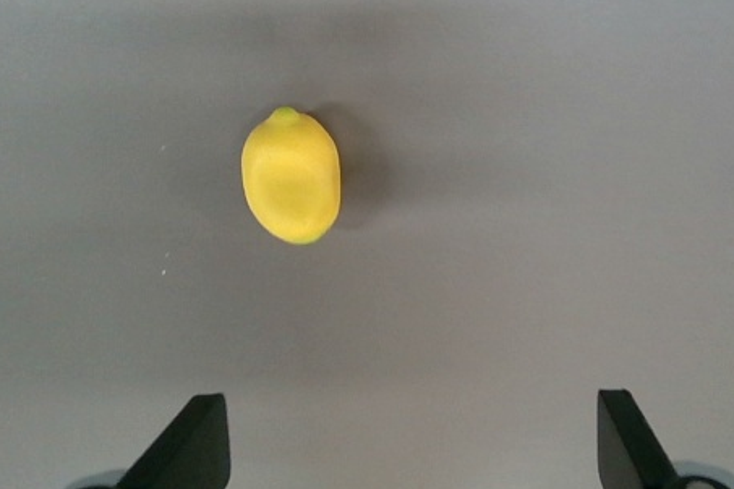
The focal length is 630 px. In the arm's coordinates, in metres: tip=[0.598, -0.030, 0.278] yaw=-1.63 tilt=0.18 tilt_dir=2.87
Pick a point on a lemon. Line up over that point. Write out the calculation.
Lemon: at (290, 156)
Going straight down, the gripper lands at: (449, 143)
Gap right in the picture ≈ -0.094 m
Gap up in the picture ≈ 0.005 m (measured parallel to the ground, though from here the point appears below the landing spot)
Picture right, in the arm's axes = (cos(yaw), sin(yaw)) = (cos(-1.63), sin(-1.63)) = (-0.059, -0.998)
Picture up, in the arm's axes = (-sin(yaw), cos(yaw)) = (0.998, -0.059)
Move = gap right · picture right + gap up · picture up = -0.094 · (-0.059, -0.998) + 0.005 · (0.998, -0.059) = (0.011, 0.094) m
New position = tip + move = (0.598, -0.030) + (0.011, 0.094) = (0.609, 0.064) m
Distance to move = √(0.011² + 0.094²) = 0.095 m
Lined up already (within 0.02 m)? 0.095 ≥ 0.02, so no
